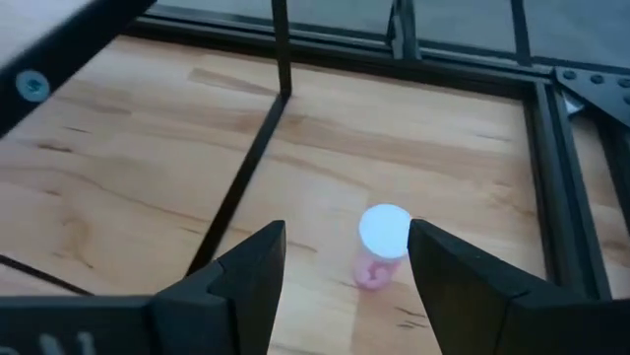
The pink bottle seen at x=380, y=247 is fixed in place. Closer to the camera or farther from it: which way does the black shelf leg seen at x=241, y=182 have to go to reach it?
closer
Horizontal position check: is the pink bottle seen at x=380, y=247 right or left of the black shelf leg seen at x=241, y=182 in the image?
right
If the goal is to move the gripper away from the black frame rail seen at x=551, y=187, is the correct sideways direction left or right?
left
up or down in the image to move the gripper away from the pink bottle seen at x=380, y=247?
up
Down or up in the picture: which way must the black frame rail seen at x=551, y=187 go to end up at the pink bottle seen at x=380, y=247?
down
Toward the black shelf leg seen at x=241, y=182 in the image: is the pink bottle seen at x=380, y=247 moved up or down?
up
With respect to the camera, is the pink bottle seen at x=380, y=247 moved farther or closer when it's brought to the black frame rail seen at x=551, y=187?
farther
